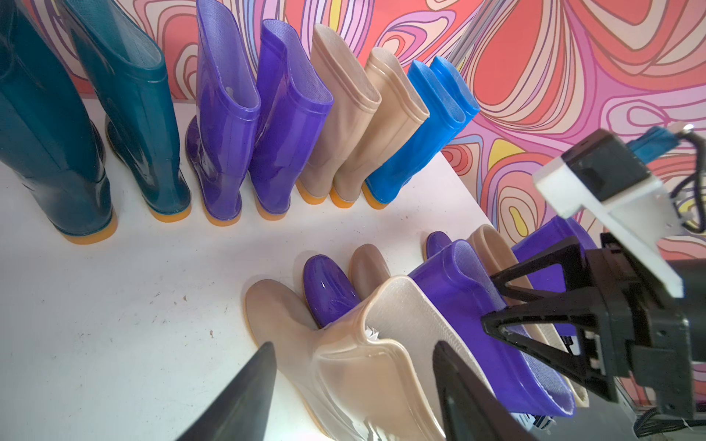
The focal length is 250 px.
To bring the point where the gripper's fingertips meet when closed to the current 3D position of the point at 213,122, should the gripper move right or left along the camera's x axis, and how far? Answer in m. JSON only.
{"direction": "left", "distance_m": 0.156}

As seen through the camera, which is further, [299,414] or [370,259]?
[370,259]

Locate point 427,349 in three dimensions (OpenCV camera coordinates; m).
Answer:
(0.060, 0.102, 0.202)

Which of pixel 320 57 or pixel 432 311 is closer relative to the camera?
pixel 432 311

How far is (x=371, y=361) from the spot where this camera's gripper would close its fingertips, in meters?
0.106

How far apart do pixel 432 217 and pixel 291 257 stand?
16.03 inches

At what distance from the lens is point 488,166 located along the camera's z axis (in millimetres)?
812

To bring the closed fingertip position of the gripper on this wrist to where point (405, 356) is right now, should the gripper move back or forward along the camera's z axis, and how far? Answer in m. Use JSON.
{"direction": "forward", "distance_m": 0.069}

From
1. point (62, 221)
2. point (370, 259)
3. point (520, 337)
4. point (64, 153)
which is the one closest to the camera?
point (520, 337)

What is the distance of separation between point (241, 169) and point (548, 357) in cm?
36.0

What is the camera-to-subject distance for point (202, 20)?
0.267 meters

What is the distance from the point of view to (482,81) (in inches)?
30.87

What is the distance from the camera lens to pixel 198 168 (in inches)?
16.98

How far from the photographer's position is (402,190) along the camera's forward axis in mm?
688

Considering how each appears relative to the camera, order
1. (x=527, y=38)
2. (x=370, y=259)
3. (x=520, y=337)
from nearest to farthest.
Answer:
(x=520, y=337), (x=370, y=259), (x=527, y=38)

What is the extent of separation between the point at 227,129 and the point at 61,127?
138 millimetres

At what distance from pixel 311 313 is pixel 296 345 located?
8.0cm

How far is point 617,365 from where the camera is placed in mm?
154

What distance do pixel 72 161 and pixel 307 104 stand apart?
0.250 m

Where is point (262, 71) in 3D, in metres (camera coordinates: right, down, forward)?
(-0.127, -0.189, 0.341)

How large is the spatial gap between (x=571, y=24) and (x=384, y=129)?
1.899 feet

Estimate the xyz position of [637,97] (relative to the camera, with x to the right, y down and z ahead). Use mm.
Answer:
(603, -237, 524)

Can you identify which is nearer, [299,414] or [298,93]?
[298,93]

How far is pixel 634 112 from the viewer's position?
53.0cm

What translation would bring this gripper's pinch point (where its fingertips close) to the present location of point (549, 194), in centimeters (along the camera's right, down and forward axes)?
(12.9, -6.4, 6.8)

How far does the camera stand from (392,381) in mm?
179

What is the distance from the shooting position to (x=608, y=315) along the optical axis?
0.149 meters
